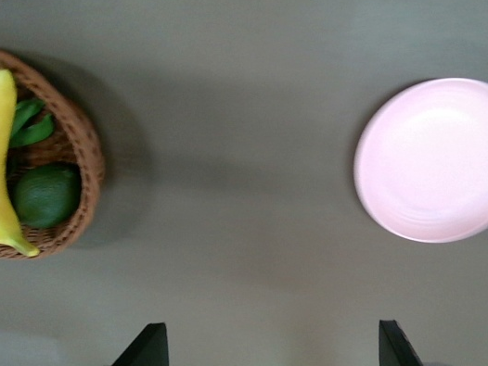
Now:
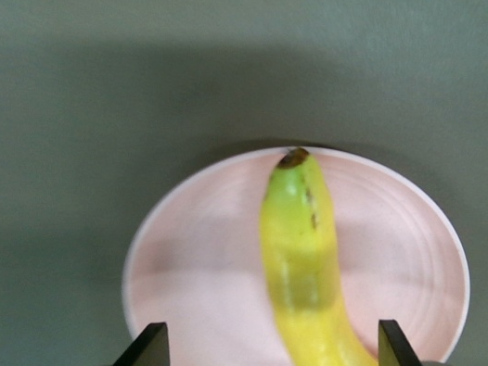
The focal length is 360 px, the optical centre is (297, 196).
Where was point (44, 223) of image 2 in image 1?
[312, 112]
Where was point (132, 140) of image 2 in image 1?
[373, 71]
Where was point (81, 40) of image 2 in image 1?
[364, 19]
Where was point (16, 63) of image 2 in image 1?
[330, 26]
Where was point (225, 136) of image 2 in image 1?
[420, 74]
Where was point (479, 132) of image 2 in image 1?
out of view
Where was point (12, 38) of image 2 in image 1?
[332, 15]
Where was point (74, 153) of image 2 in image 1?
[342, 75]
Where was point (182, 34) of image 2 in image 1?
[413, 21]
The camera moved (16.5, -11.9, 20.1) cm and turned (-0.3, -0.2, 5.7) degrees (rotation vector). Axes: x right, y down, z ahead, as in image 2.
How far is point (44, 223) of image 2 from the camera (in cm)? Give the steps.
In image 1: (312, 112)
Lens distortion: small
Without the rotation = (312, 112) rotated by (0.3, 0.2, -5.7) degrees = (305, 109)
Shift in x = 305 − 44 = 261 px
Pixels from centre = 305 − 297 = 8 px
Depth = (focal length × move right − pixels from centre × move ahead) / shift = (360 × 16.5 − 8 × 20.1) / 261 = (5940 − 160.8) / 261 = 5779.2 / 261 = 22.1 cm
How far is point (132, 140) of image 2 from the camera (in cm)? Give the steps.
In image 1: (373, 71)
Lens distortion: small
Without the rotation = (373, 71) rotated by (0.3, 0.2, -5.7) degrees = (362, 62)
Shift in x = 362 − 132 = 230 px
Pixels from centre = 362 − 297 = 65 px
Depth = (focal length × move right − pixels from centre × move ahead) / shift = (360 × 16.5 − 65 × 20.1) / 230 = (5940 − 1306.5) / 230 = 4633.5 / 230 = 20.1 cm
